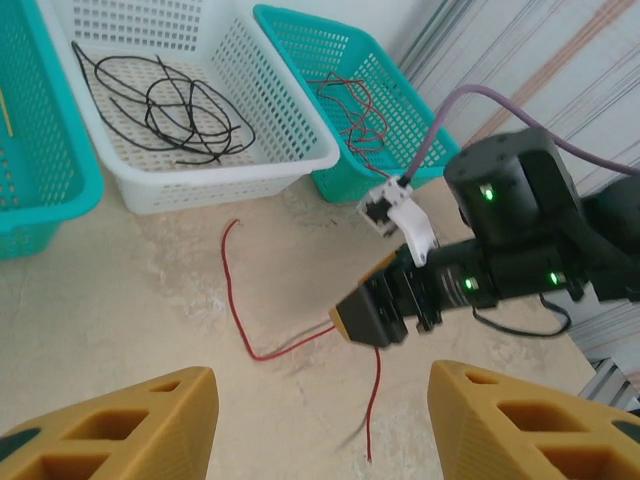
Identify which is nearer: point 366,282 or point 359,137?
point 366,282

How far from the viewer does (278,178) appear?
0.441 meters

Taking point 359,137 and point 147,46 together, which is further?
point 359,137

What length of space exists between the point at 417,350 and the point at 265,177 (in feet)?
0.955

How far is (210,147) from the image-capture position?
0.513 m

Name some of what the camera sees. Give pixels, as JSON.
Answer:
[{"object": "red cable", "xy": [229, 285]}]

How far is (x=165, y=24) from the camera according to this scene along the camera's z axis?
1.789ft

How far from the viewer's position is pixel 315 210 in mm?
550

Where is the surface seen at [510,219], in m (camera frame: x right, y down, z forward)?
(0.129, -0.012, 0.258)

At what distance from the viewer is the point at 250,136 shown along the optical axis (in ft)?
1.821

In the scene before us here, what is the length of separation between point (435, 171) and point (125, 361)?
0.450 m

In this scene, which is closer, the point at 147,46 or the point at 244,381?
the point at 244,381

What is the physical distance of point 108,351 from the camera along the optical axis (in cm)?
33.0

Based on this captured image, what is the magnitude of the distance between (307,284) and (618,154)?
0.576 m

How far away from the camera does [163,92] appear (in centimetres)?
52.8

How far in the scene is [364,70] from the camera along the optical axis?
743 millimetres

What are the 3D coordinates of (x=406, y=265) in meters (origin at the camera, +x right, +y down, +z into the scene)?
(0.074, 0.023, 0.321)

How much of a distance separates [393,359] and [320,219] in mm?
207
